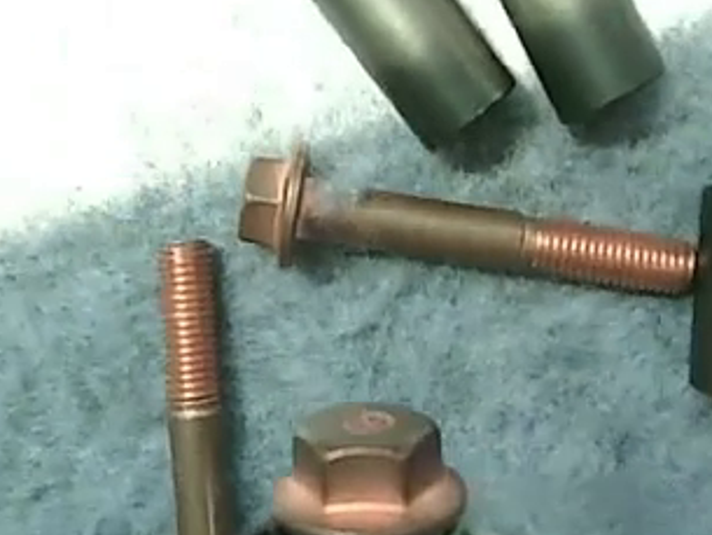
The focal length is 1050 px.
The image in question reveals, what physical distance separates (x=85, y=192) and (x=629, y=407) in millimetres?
100

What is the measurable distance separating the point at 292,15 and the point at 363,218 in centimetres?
3.5

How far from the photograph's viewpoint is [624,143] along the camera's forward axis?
17.2cm

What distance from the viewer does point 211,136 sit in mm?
179

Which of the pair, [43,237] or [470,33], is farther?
[43,237]

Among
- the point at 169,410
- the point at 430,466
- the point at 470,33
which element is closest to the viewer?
the point at 430,466

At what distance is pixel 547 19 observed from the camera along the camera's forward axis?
15.6cm

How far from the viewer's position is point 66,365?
0.188 m

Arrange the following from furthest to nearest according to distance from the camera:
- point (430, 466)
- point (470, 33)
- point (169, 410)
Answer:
point (169, 410) → point (470, 33) → point (430, 466)

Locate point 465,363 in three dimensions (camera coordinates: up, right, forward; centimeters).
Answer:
(-1.6, 1.9, 18.0)

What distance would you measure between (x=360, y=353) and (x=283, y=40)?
53mm

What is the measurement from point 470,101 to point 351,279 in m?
0.038

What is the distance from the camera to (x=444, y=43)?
0.158 m

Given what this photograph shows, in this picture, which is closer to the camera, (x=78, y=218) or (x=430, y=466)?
(x=430, y=466)

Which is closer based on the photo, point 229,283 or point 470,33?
point 470,33

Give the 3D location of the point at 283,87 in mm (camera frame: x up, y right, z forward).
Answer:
(29, -12, 176)

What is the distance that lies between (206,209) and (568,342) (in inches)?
2.58

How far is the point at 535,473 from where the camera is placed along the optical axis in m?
0.182

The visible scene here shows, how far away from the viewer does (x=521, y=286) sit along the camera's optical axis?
0.582 feet

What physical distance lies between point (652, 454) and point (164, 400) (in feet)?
0.283

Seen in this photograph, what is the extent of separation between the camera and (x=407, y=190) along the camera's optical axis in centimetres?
17.7

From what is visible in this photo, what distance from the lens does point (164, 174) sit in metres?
0.181

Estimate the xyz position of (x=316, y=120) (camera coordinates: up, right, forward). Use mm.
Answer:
(24, -6, 176)
